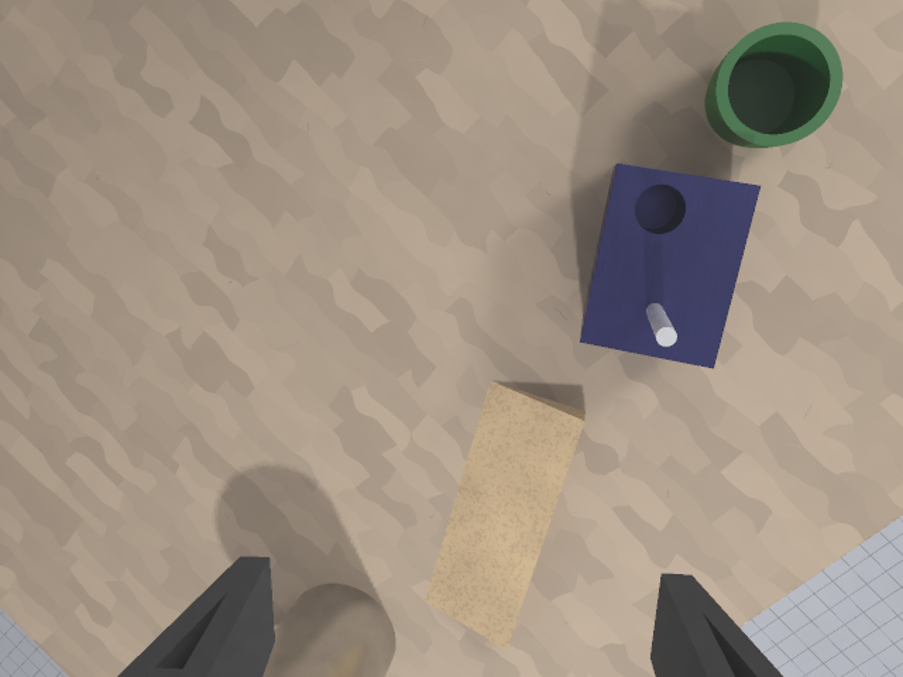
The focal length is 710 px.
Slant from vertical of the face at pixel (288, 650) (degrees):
0
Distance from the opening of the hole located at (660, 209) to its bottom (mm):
39
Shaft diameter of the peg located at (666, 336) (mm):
7
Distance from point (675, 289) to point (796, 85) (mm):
124
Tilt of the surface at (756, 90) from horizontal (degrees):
0
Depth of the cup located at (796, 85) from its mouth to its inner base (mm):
47
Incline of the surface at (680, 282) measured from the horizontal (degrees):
0
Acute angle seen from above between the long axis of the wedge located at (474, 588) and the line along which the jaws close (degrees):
76
